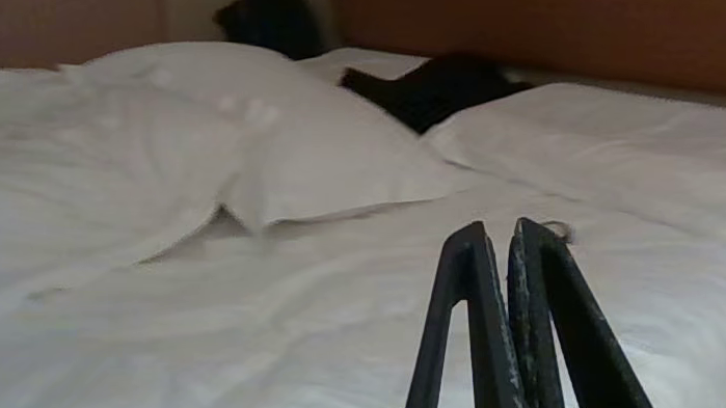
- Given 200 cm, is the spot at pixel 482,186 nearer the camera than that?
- yep
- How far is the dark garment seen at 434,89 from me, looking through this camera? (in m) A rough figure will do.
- About 1.54 m from the camera.
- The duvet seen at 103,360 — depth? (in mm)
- Looks like 824 mm.
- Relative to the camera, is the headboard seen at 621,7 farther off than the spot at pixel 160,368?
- yep
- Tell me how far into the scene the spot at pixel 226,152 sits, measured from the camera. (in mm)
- Depth: 1147 mm.
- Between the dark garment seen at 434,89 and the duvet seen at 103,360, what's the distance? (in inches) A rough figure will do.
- approx 38 in
